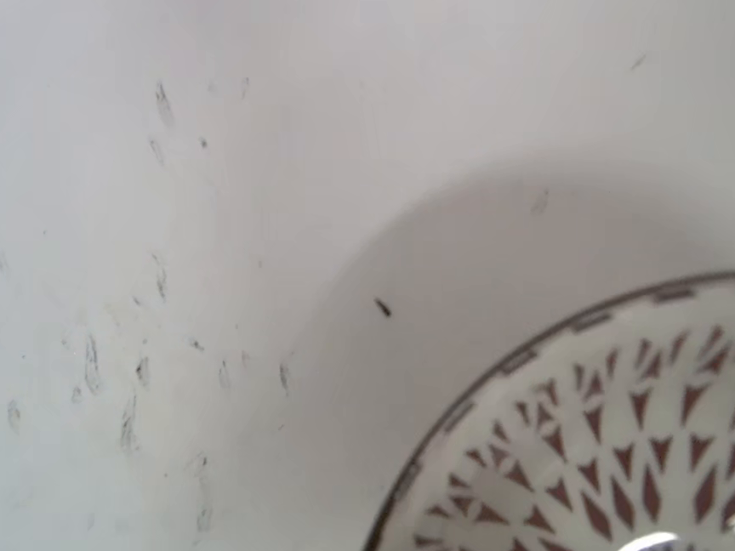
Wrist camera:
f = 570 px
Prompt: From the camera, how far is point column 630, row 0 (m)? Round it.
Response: That's 0.15 m.

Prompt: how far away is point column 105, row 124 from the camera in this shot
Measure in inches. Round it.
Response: That's 7 in.

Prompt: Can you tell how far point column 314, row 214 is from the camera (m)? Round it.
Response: Close to 0.16 m.

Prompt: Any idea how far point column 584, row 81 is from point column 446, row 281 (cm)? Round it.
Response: Straight line: 6 cm.

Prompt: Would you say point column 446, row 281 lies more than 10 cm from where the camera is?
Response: yes

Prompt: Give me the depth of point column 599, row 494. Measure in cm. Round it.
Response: About 10 cm.

